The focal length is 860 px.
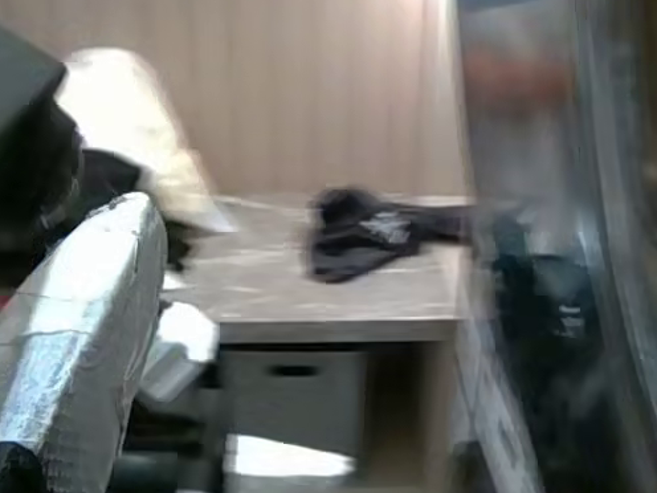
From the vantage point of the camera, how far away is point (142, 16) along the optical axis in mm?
1541

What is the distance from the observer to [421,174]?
1.68m

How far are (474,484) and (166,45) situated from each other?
0.93 meters

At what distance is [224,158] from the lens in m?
1.66

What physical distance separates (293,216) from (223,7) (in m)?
0.39

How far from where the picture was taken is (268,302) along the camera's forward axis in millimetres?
1346

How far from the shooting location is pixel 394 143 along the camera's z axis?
166.0 cm

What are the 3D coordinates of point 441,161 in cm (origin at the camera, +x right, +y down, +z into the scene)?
(22.4, -16.7, 166.2)

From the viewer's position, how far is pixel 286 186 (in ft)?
5.55

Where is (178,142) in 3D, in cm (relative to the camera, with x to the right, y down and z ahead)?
(-25.5, -18.1, 152.8)

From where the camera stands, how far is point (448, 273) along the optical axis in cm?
138.0

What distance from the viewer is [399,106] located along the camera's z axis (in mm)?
1627

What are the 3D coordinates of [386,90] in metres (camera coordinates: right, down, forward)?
(0.112, -0.293, 1.613)

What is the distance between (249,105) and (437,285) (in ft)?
1.70

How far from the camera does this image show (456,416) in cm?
122.5
